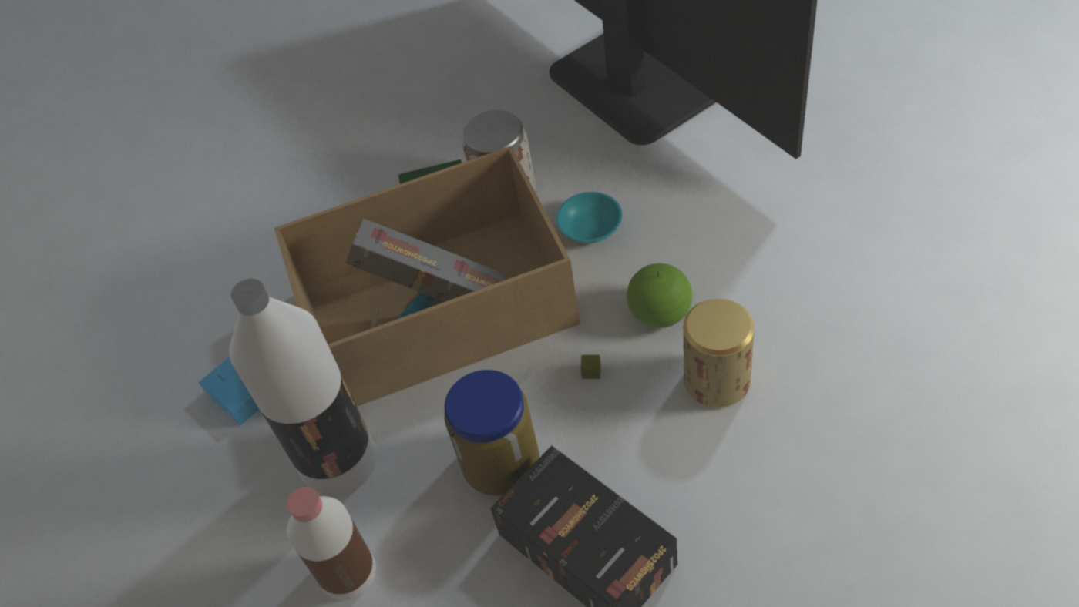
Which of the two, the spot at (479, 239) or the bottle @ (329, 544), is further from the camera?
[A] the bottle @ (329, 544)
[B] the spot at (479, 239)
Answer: B
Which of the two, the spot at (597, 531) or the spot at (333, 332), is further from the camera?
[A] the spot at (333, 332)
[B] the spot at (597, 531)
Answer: A
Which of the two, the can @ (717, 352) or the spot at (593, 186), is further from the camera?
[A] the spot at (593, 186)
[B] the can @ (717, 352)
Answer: A
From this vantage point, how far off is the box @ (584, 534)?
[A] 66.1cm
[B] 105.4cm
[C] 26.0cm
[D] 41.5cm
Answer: B
